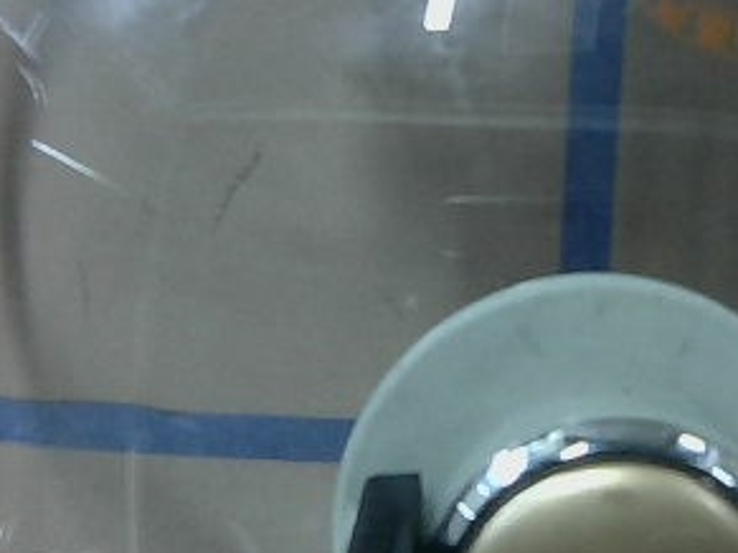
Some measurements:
Estimate the distance between the camera and the surface at (713, 54).
~0.220 meters

Could you estimate how far the surface at (254, 437) is from the camera?
~0.262 meters

What's farther from the viewpoint: the surface at (566, 381) or the surface at (521, 265)?
the surface at (521, 265)

Is the surface at (79, 366) less than 0.6 meters away from where the picture was taken?
yes

How far away does the surface at (369, 277) sit from the point where this was shot?
~0.250 meters

Q: distance between the surface at (566, 381) and the surface at (369, 277)?
~0.106 meters

Tell me the distance from the viewpoint to the surface at (437, 181).
~0.240 meters

